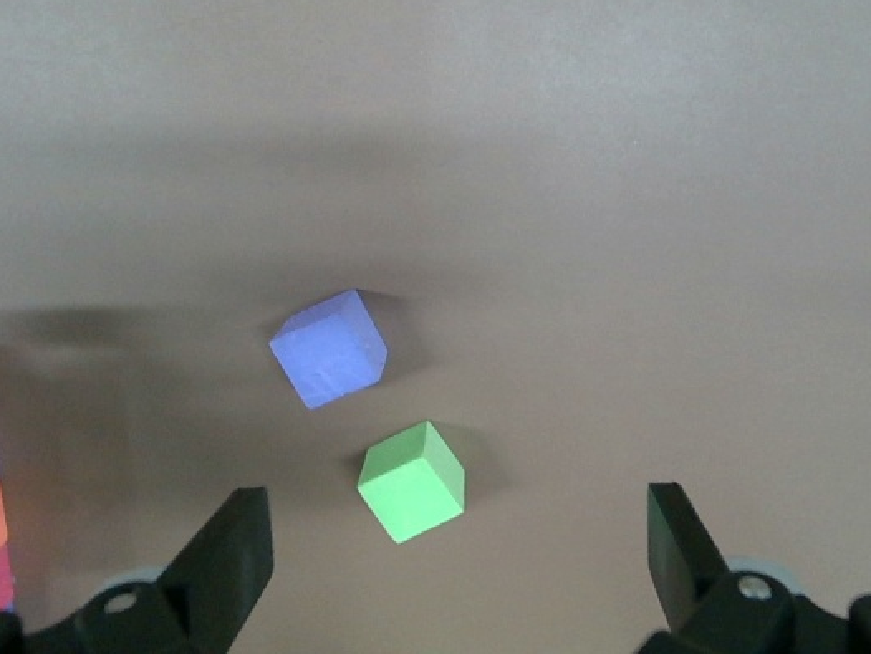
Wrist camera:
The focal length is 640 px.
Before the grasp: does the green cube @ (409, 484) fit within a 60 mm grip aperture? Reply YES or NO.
NO
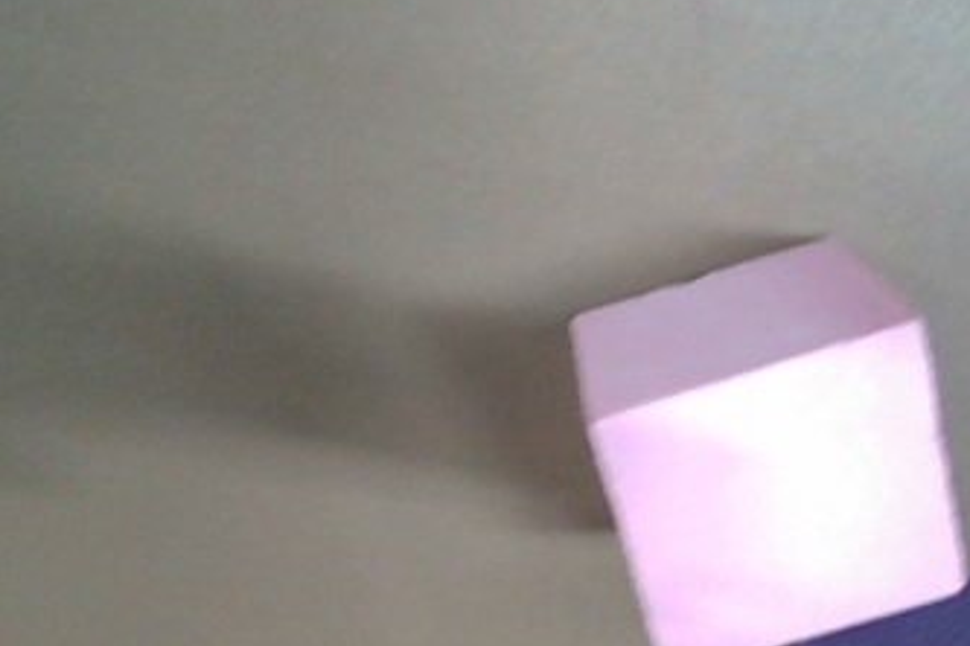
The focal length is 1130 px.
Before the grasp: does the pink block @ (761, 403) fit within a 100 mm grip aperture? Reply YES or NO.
YES
